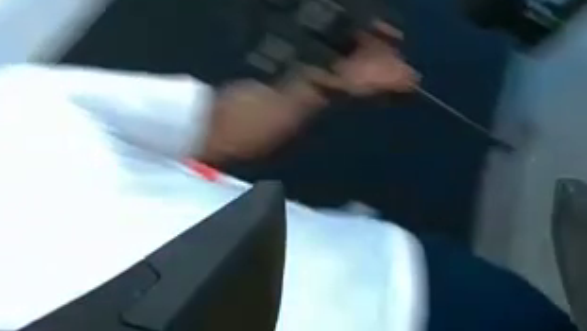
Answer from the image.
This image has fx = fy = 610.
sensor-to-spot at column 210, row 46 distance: 2.4 m
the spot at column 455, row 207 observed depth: 2.6 m
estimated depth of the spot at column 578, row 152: 2.2 m
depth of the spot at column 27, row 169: 0.6 m
